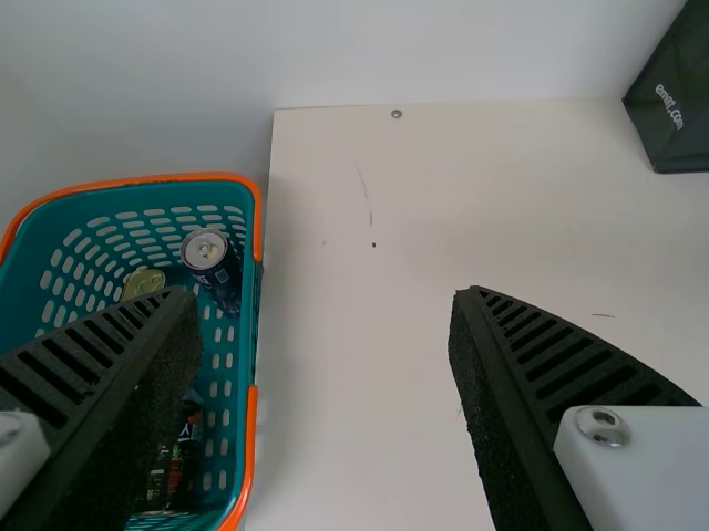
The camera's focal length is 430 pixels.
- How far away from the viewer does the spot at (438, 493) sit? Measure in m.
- 0.383 m
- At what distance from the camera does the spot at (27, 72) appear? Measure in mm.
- 532 mm
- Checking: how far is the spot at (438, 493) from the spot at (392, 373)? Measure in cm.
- 11.4 cm
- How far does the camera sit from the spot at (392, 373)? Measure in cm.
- 43.3 cm
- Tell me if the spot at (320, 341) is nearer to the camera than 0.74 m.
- Yes
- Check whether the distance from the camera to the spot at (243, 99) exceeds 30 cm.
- Yes
